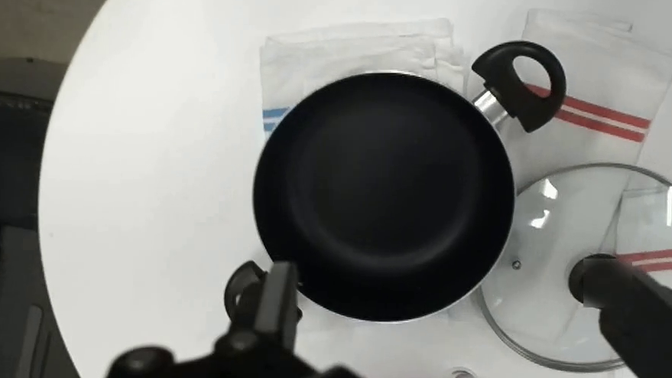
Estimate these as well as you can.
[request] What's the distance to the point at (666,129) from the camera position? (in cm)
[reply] 58.8 cm
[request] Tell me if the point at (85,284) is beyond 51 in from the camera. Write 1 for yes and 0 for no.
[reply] 0
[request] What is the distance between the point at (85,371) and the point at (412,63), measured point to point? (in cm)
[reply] 59.0 cm
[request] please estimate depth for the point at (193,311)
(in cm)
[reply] 71.7 cm
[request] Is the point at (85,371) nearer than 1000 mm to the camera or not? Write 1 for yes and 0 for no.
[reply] 1
